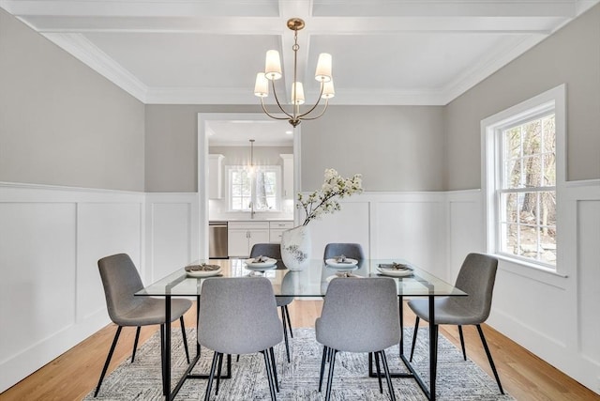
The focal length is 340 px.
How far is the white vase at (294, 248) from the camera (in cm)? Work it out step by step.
Opposite edges: (296, 226), (296, 271)
Physical size ≈ 32.5 cm
Apparent size = 271 − 226 = 45 px
Depth = focal length × physical size ÷ apparent size = 340 × 32.5 ÷ 45 = 245.6 cm
